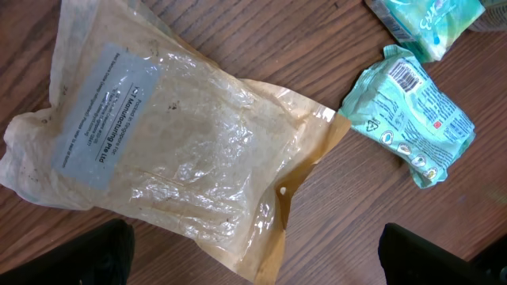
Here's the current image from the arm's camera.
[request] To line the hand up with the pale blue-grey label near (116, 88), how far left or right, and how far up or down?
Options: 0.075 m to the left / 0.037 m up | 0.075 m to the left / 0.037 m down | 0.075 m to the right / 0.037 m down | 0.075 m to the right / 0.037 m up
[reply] 0.075 m to the left / 0.037 m up
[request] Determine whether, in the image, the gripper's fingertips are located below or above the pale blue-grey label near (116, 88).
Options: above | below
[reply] below
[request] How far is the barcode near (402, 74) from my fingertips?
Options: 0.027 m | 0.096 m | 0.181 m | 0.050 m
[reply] 0.181 m
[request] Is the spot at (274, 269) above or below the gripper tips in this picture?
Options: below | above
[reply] below
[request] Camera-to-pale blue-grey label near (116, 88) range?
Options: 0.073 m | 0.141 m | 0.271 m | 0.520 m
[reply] 0.141 m
